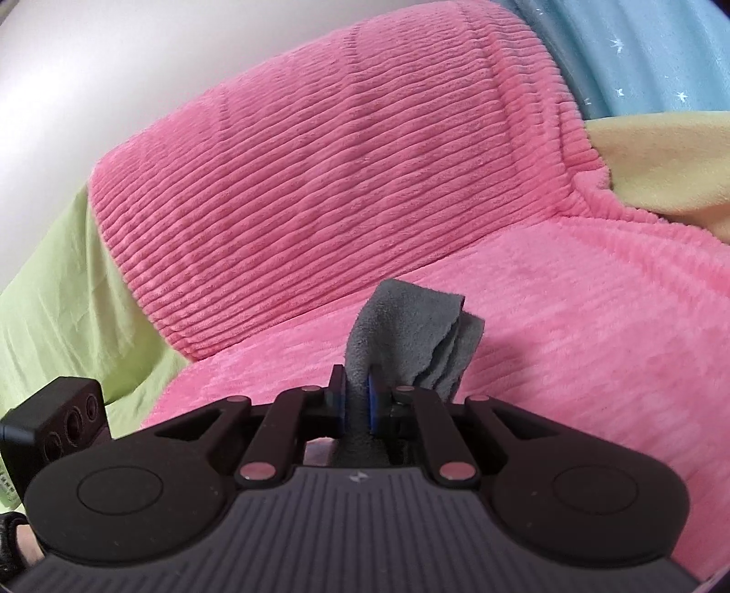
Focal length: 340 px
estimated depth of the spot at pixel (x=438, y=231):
20.0 in.
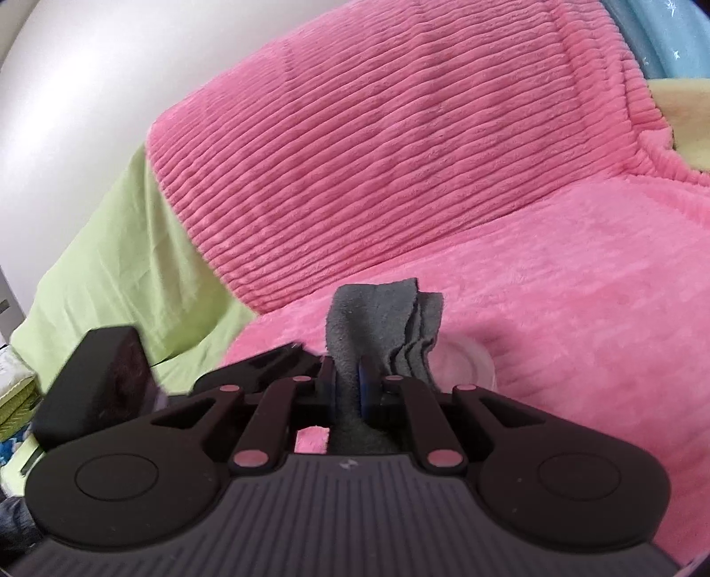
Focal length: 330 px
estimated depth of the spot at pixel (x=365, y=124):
17.6 in.
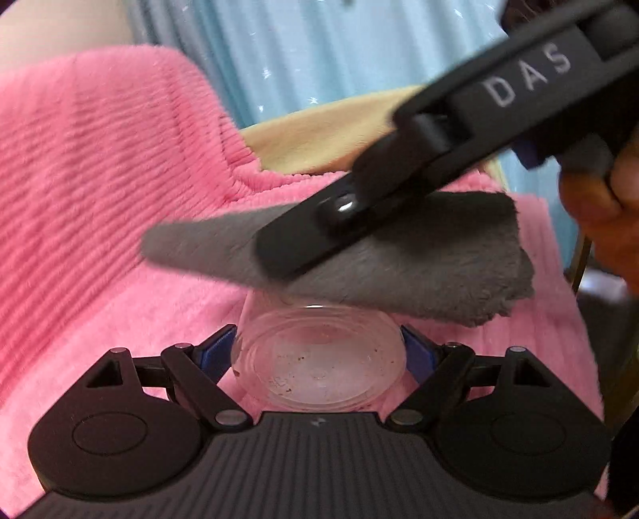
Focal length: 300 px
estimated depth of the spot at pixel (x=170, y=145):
18.6 in.
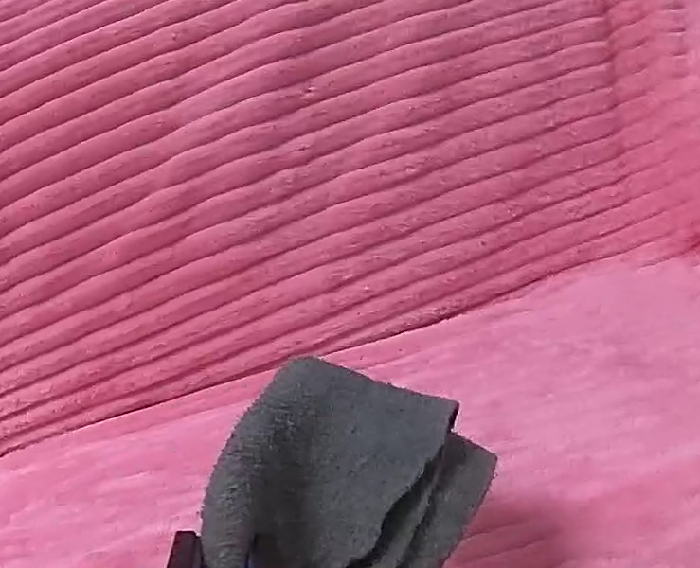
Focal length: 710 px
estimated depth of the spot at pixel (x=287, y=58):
19.1 in.
